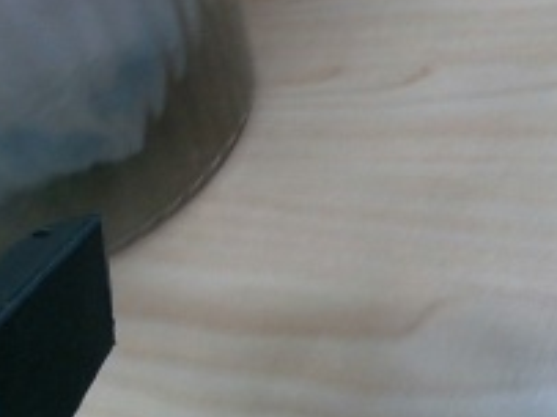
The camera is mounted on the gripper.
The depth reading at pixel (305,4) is 26.4cm.
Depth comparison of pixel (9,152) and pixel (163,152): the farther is pixel (163,152).
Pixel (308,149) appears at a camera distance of 20.3cm.
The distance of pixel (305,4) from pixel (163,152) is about 11.8cm.
